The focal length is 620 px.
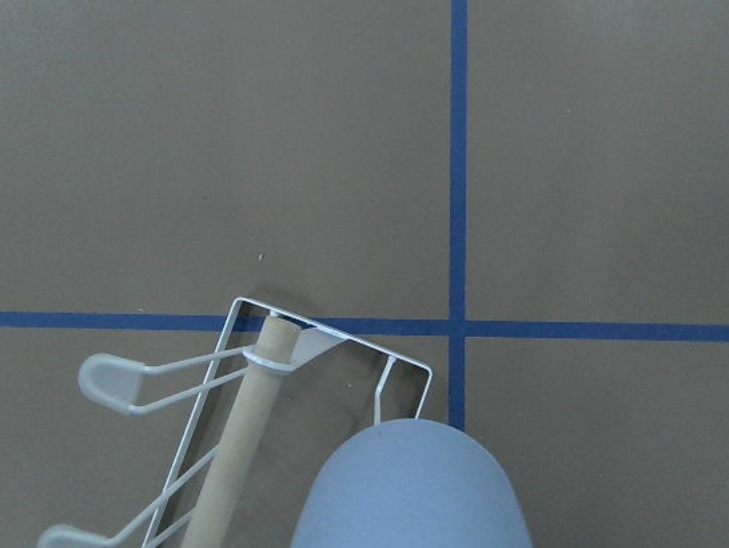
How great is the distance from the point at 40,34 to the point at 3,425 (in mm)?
269

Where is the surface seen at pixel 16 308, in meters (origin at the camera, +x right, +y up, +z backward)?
(-0.236, -0.023, -0.420)

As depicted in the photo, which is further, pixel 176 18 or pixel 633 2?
pixel 176 18

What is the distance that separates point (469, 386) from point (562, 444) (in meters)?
0.07

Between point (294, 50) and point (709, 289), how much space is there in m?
0.30

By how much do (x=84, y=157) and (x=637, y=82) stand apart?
0.36 metres

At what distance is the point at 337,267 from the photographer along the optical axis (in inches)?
15.64

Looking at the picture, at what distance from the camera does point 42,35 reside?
0.42 metres

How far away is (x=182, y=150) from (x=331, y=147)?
0.10 m

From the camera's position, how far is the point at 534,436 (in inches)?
14.98

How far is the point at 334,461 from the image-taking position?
0.18m

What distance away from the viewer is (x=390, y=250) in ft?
1.29

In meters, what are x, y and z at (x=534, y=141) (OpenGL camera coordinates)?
(0.106, 0.083, -0.386)

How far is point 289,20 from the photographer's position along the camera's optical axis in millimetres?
406

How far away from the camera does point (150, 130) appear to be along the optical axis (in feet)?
1.36

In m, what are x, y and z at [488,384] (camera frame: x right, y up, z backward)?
(0.076, -0.068, -0.384)

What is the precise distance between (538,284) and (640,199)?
80mm

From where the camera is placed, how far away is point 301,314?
0.40 m

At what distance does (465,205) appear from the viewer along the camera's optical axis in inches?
15.34

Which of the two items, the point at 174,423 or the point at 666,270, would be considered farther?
the point at 174,423
